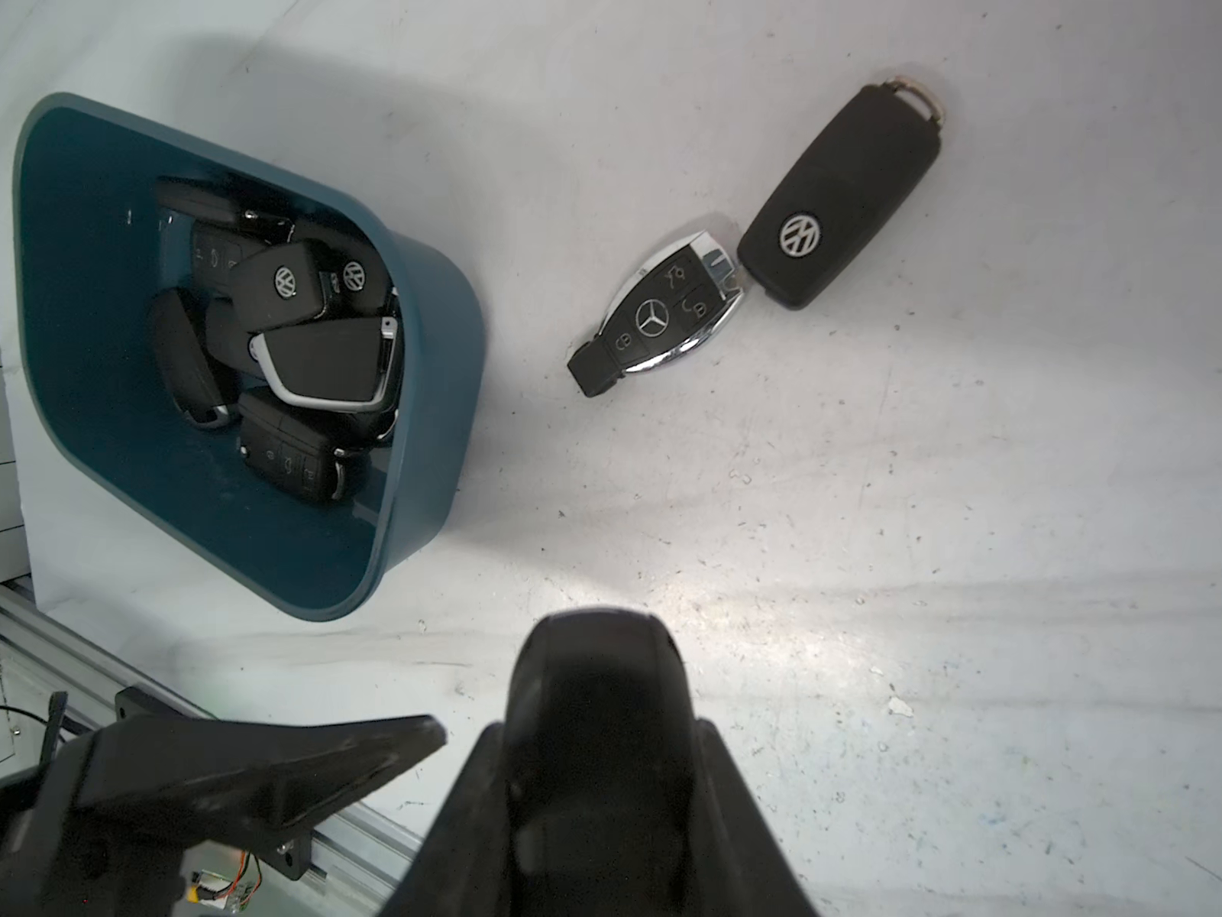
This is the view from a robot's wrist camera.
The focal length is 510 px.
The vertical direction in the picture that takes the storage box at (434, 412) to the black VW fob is up.
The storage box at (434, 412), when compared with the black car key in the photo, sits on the left.
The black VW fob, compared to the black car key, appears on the right side in the image.
